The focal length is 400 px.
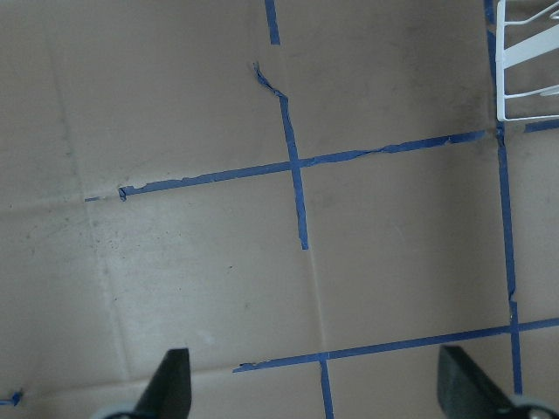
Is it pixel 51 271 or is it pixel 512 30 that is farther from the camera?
pixel 51 271

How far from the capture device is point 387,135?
18.16 inches

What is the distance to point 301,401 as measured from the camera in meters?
0.51

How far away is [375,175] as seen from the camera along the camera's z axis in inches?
18.41

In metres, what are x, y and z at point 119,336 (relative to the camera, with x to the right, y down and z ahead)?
(-0.204, 0.160, 0.496)

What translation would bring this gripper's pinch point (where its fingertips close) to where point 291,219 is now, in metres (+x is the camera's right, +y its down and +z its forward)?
(-0.003, -0.045, 0.316)

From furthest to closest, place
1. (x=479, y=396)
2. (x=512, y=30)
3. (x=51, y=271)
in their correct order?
(x=51, y=271)
(x=512, y=30)
(x=479, y=396)

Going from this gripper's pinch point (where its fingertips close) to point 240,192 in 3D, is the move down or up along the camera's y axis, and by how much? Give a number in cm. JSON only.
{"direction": "up", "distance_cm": 7.7}

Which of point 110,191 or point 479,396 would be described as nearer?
point 479,396

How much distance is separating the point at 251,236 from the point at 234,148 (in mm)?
104

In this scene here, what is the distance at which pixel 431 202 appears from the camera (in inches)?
18.59

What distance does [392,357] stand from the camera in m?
0.50

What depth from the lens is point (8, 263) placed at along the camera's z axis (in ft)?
1.58

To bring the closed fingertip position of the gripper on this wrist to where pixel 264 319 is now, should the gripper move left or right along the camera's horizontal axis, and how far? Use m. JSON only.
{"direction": "left", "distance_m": 0.036}

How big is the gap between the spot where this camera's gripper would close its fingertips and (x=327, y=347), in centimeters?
35.9

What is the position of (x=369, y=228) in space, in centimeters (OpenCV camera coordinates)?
(10.0, 2.5, 47.7)

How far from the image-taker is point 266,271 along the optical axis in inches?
19.06

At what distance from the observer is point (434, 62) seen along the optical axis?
45.0 centimetres

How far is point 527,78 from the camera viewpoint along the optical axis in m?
0.45

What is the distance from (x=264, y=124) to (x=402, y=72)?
165 millimetres

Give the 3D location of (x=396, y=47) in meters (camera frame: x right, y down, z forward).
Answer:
(0.125, -0.177, 0.448)

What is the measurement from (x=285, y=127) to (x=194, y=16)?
0.16 meters

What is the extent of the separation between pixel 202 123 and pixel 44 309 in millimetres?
299

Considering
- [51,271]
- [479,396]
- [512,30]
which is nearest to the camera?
[479,396]

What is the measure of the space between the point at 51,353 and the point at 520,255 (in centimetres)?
58.4

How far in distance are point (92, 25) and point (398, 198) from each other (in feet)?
1.30
